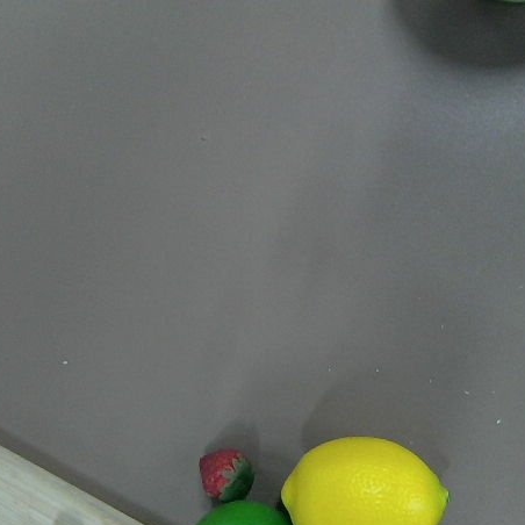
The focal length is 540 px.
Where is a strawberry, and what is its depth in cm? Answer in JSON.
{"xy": [225, 469], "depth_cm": 32.9}
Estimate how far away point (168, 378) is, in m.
0.372
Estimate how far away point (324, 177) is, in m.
0.363
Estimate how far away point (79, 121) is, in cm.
40.6
